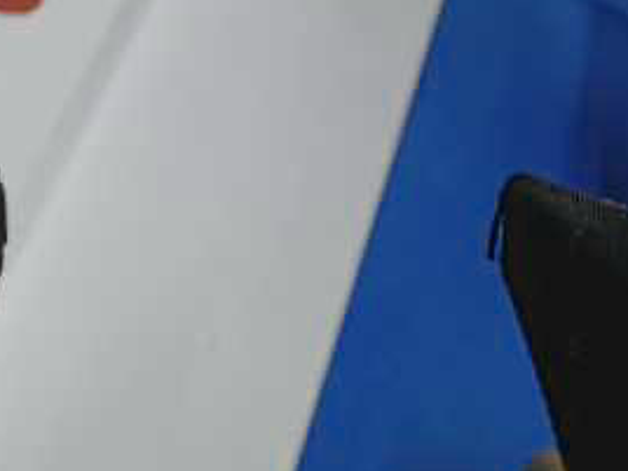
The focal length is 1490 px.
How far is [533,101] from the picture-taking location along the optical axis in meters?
0.451

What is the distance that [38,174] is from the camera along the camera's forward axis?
360 millimetres

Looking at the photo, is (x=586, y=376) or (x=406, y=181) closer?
(x=586, y=376)

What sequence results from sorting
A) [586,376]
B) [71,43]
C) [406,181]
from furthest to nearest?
[406,181], [71,43], [586,376]

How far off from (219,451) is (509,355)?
9.2cm

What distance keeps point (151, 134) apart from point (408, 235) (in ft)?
0.251

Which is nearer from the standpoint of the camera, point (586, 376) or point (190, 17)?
point (586, 376)

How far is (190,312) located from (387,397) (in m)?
0.056

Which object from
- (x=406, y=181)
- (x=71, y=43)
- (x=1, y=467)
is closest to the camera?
(x=1, y=467)

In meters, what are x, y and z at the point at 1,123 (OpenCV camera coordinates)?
(-0.074, -0.027, 0.351)

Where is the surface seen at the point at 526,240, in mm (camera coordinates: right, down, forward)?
(23, 0, 160)

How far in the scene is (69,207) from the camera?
0.368 m

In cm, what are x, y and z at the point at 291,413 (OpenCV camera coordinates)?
(-0.5, 4.3, 36.7)

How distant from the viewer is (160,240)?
14.72 inches

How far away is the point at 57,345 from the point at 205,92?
0.087 metres

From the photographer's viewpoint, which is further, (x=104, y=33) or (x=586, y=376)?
(x=104, y=33)

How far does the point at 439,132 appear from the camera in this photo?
1.412 ft

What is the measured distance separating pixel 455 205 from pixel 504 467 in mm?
76

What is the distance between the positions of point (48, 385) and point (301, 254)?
0.079m

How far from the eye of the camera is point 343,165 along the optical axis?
1.336 feet

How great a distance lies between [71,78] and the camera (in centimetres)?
36.5

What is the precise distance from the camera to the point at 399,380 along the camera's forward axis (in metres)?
0.387

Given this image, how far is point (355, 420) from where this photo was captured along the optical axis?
0.376m
